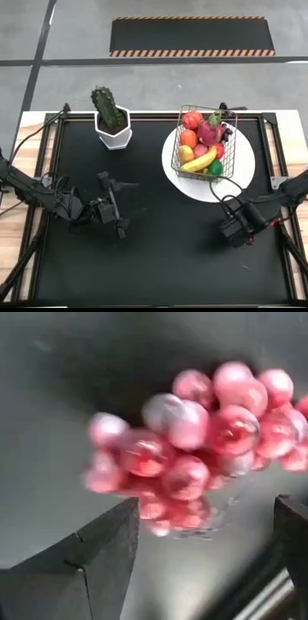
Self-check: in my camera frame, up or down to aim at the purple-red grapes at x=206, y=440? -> Up.
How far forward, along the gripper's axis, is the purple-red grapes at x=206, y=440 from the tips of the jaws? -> 1.7 centimetres.
